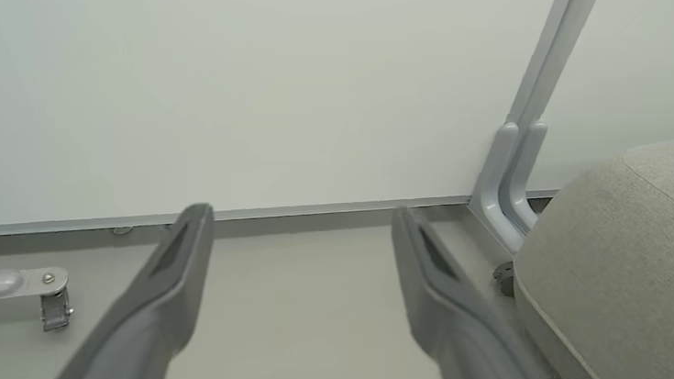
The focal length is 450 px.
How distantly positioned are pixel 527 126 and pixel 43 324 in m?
0.837

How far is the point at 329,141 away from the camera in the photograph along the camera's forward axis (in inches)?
28.30

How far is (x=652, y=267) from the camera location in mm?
490

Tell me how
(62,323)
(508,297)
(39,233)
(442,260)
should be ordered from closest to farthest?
(442,260) → (62,323) → (39,233) → (508,297)

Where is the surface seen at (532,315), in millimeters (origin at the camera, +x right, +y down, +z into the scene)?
(270, 175, 644)

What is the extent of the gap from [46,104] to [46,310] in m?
0.273

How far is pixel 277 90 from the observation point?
2.092 feet

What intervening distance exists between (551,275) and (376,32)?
0.401 m

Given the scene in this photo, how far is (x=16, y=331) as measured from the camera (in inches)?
22.31

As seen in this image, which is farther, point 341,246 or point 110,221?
point 341,246

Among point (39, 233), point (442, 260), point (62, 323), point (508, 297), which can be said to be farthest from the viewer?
point (508, 297)

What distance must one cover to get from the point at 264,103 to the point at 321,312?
0.331 m

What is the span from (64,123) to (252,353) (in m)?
0.405

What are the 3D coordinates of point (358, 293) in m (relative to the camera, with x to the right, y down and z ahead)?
(0.035, 0.170, 0.739)

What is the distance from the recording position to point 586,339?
557mm

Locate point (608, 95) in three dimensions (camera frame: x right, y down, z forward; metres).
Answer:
(0.497, -0.172, 0.866)

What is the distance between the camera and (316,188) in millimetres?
767

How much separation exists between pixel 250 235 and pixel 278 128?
229 mm

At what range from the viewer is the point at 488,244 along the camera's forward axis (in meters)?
0.895

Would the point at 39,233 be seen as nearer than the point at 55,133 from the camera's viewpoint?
No

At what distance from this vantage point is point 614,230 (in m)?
0.530

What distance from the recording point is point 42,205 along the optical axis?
61.4 cm

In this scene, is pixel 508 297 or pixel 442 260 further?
pixel 508 297
